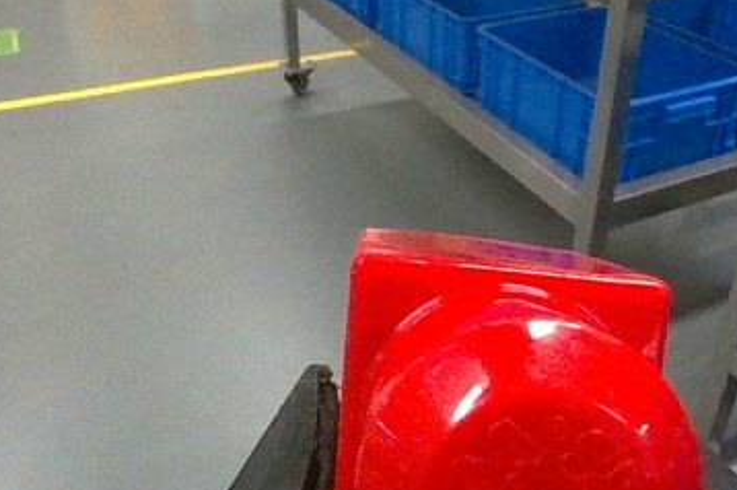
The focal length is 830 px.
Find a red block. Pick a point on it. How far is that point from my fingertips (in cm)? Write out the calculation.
Where the fingertips would meet: at (468, 400), depth: about 10.1 cm
Red block: at (517, 470), depth: about 6.2 cm
Forward = object depth - fingertip depth = 6.2 - 10.1 = -3.9 cm
Right of the fingertips: about 0.0 cm
Down from the fingertips: about -0.3 cm
Distance = sqrt(forward^2 + right^2 + down^2) = sqrt((-3.9)^2 + 0.0^2 + (-0.3)^2) = 3.9 cm
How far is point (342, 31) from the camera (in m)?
2.16
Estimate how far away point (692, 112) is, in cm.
139.8
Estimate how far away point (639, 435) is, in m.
0.06
